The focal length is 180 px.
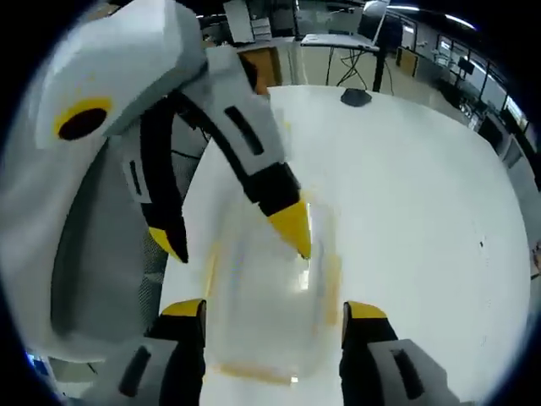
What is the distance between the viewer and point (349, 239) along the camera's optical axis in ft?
0.72

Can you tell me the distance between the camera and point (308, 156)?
293 mm

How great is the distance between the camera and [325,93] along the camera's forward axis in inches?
15.69

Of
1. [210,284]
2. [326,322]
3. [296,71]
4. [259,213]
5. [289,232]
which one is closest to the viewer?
[289,232]

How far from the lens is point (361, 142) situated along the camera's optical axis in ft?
0.97

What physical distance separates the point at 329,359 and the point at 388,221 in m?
0.20

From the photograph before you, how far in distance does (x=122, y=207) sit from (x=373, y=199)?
40.1 centimetres

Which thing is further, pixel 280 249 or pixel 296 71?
pixel 296 71

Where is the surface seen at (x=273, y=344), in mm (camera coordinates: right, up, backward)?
(2, -155, -175)

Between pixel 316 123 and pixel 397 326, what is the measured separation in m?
0.39

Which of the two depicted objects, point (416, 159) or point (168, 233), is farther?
point (416, 159)

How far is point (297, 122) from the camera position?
1.127ft

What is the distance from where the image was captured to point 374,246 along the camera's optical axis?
8.25 inches

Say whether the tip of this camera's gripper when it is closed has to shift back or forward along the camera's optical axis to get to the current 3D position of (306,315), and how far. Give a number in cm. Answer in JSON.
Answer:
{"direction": "forward", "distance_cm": 5.9}

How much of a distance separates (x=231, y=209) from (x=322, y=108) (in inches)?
12.71

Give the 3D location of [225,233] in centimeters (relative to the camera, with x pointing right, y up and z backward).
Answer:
(-6.7, -2.5, -25.1)

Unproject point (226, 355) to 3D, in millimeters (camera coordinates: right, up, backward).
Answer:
(-57, -179, -172)

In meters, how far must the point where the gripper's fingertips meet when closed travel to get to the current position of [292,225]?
0.06

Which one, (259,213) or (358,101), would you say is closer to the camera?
(259,213)

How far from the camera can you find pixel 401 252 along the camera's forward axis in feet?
0.65

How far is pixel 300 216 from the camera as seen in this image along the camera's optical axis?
9.6 cm

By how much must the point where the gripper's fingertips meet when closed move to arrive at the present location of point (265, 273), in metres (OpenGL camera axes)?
(-0.019, -0.017, -0.090)

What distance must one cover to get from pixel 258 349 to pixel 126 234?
263 millimetres

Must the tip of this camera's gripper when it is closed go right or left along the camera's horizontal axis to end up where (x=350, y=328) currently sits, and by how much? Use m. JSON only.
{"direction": "right", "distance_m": 0.030}

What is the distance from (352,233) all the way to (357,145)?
0.18m

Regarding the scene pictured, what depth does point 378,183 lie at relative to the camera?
25.0cm

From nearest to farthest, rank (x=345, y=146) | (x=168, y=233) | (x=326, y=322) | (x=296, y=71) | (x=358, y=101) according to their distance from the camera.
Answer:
(x=168, y=233) → (x=326, y=322) → (x=345, y=146) → (x=358, y=101) → (x=296, y=71)
